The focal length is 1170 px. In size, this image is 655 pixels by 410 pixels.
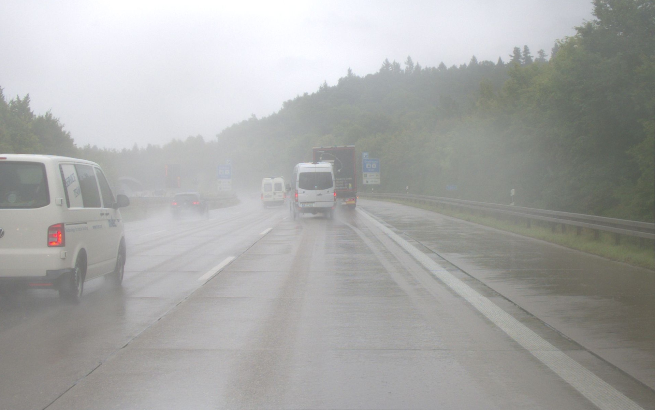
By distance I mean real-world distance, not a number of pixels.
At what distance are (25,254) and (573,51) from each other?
42235 millimetres

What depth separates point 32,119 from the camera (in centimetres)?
1291

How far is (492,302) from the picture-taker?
15.0 m

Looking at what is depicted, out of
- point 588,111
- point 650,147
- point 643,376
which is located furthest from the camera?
point 588,111

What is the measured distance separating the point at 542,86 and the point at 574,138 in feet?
32.7

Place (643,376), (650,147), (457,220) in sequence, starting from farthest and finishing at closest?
(457,220), (650,147), (643,376)

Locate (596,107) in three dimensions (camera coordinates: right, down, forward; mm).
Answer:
(11099, -3819, 47926)

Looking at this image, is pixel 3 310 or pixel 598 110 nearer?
pixel 3 310

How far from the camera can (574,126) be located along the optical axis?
50.2 metres

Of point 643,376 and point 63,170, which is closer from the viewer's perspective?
point 643,376

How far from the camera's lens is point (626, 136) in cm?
4335

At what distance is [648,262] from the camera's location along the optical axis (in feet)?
70.1

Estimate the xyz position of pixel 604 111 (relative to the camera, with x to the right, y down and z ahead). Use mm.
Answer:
(11481, -3665, 48120)

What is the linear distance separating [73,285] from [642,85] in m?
31.1

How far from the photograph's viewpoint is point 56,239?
13.1 meters

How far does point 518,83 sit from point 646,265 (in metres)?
47.5

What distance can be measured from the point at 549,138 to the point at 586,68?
38.1 feet

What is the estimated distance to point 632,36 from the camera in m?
43.3

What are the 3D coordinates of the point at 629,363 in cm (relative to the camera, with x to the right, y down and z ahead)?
(259, 136, 992)

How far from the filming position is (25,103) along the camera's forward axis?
13.0 m

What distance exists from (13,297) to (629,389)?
6.98 meters

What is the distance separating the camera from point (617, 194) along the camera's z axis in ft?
139
